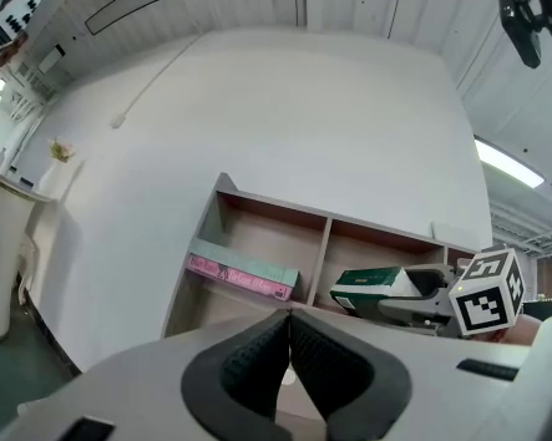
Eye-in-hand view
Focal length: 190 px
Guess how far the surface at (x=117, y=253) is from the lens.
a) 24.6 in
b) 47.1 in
a) 24.6 in
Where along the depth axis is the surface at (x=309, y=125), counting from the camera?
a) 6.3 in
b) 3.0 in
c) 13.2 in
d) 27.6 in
d) 27.6 in
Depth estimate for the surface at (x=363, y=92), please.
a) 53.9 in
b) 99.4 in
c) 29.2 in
c) 29.2 in
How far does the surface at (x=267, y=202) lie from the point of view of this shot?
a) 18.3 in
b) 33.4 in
a) 18.3 in
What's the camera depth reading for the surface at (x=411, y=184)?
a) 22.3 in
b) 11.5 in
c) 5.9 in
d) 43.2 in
a) 22.3 in
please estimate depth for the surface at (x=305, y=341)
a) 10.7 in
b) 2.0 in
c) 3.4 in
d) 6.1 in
c) 3.4 in
